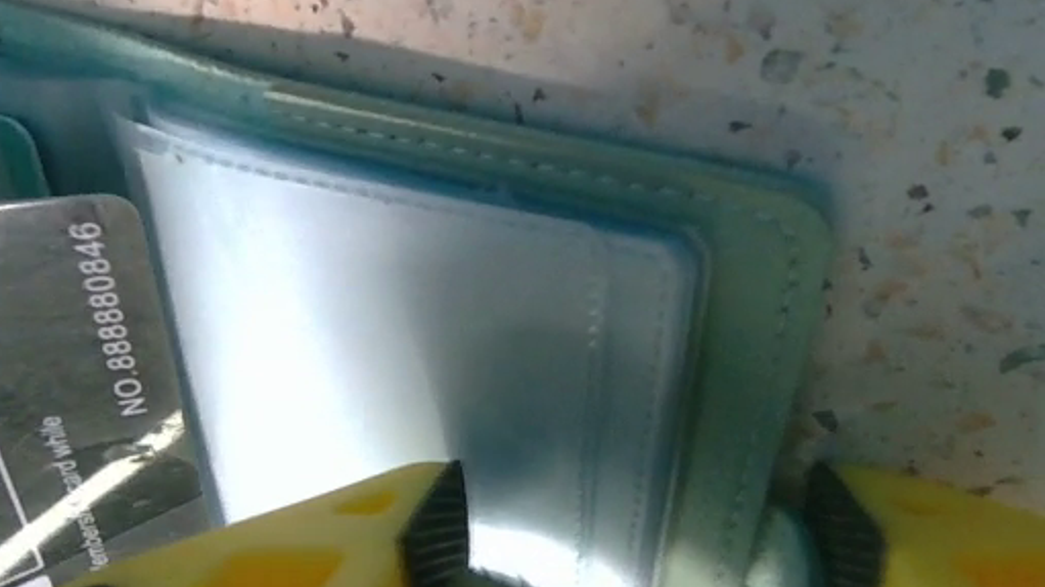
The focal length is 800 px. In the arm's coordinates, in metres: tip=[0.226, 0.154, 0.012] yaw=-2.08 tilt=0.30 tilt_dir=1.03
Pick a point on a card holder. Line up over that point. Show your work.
Card holder: at (739, 238)
Spot straight below the gripper: (638, 502)
Gap right in the image ≈ 0.010 m
Gap up in the image ≈ 0.036 m
Image right, in the arm's axes = (cos(yaw), sin(yaw)) = (cos(-2.08), sin(-2.08)) = (-0.487, -0.873)
Image up, in the arm's axes = (-sin(yaw), cos(yaw)) = (0.873, -0.487)
Move = gap right × image right + gap up × image up = 0.010 × (-0.487, -0.873) + 0.036 × (0.873, -0.487) = (0.027, -0.026) m
Target = tip + move = (0.226, 0.154) + (0.027, -0.026) = (0.253, 0.128) m
Distance to move = √(0.027² + (-0.026)²) = 0.037 m
Lined up already (within 0.02 m)? 0.037 ≥ 0.02, so no
